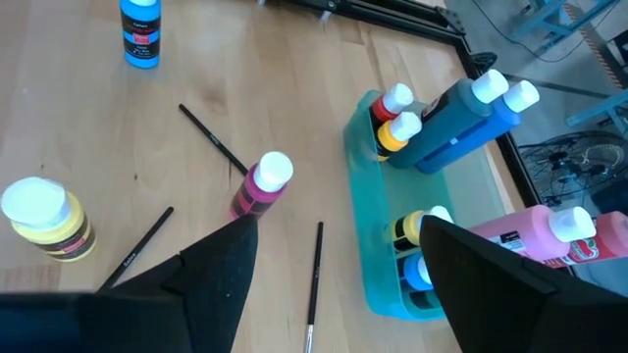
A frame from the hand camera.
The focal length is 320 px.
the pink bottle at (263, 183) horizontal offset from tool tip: 49mm to the left
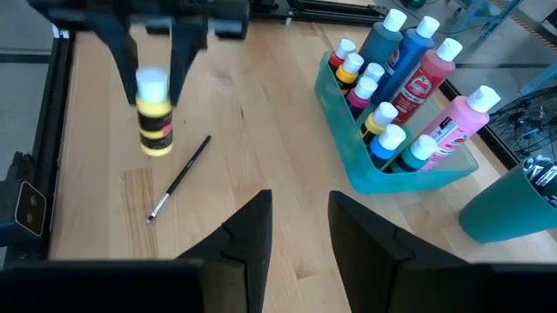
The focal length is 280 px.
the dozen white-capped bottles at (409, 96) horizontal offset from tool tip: 206mm to the right
